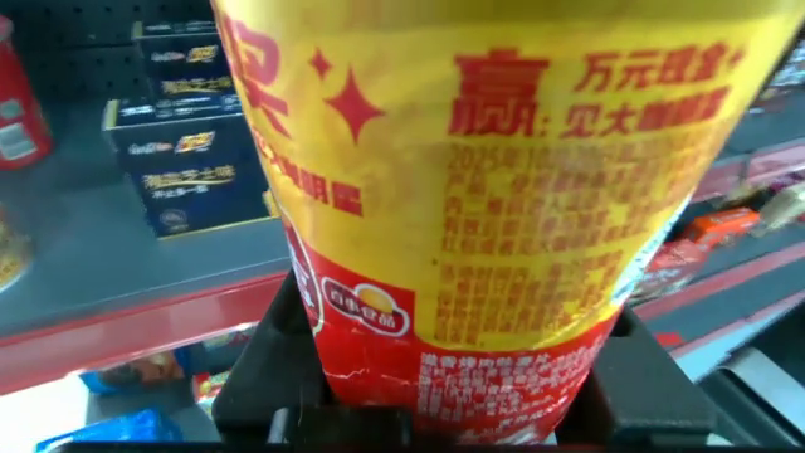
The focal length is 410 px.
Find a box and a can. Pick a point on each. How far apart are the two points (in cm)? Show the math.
Box: pixel (183, 145), depth ~ 27.7 cm
Can: pixel (491, 134), depth ~ 4.0 cm
Gap in the image plane ~ 16.4 cm
Depth gap = 27.7 - 4.0 = 23.7 cm
Straight-line distance = sqrt(gap in the image plane**2 + depth gap**2) = sqrt(16.4**2 + 23.7**2) = 28.8 cm
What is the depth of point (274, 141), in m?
0.049
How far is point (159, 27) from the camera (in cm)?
35.4
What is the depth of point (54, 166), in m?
0.369
